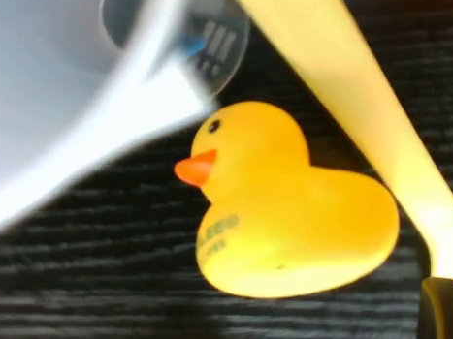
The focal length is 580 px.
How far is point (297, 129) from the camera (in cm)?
14.9
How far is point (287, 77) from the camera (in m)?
0.16
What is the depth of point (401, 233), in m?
0.17
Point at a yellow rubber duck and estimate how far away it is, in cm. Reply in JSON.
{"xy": [292, 228], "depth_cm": 12.9}
